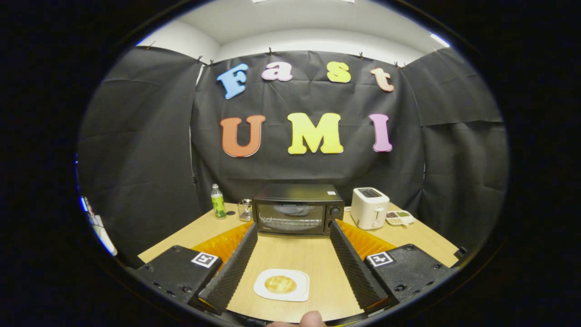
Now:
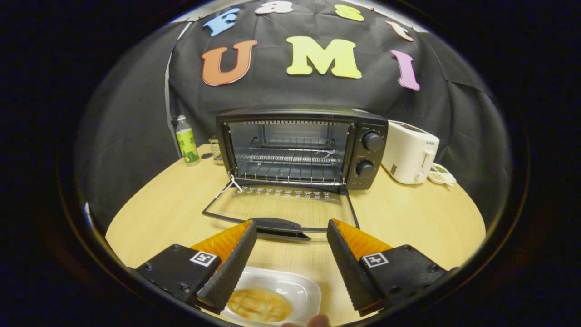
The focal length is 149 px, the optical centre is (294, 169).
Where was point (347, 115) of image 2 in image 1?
[321, 201]
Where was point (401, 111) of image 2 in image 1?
[377, 172]
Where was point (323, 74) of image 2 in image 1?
[315, 152]
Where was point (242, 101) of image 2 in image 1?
[255, 172]
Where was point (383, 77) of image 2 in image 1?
[360, 148]
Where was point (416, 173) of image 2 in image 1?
[372, 222]
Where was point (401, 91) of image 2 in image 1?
[376, 155]
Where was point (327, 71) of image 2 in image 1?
[318, 150]
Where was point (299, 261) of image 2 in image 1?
[298, 269]
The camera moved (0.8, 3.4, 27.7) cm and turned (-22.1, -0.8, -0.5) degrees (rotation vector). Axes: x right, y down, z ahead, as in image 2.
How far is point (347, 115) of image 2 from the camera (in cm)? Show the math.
Same point in image 1: (321, 201)
Lens distortion: too large to triangulate
Estimated depth ≈ 22.7 cm
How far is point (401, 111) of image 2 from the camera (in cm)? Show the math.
Same point in image 1: (377, 172)
Lens distortion: too large to triangulate
Estimated depth ≈ 56.6 cm
